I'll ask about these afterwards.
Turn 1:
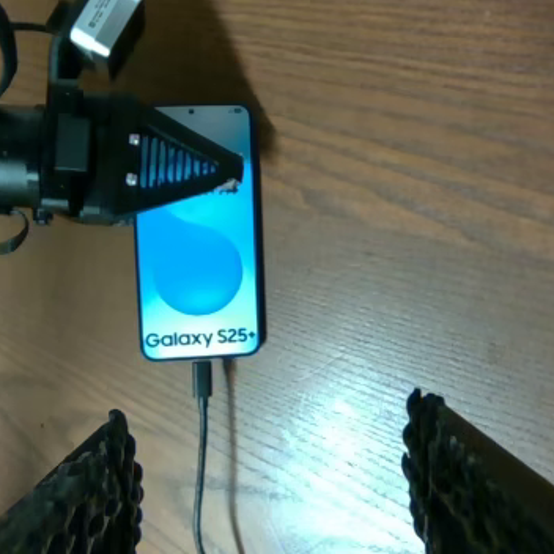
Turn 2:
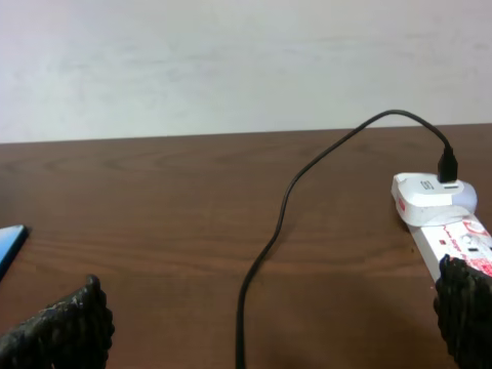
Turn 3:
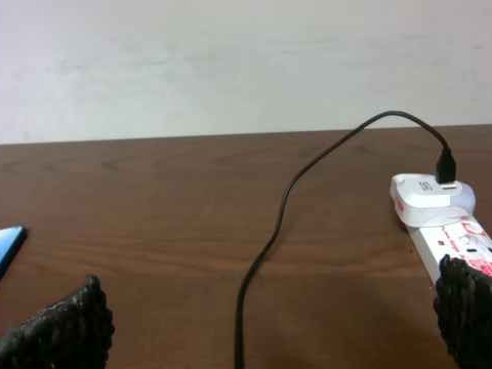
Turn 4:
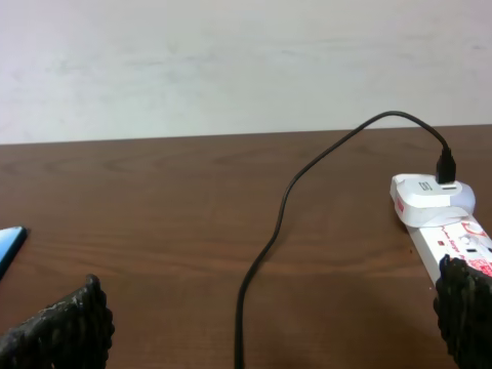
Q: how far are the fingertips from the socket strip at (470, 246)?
Around 27.8 centimeters
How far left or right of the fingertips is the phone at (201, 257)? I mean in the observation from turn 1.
Left by 3.3 centimeters
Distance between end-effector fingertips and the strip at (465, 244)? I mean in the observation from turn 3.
Around 27.6 centimeters
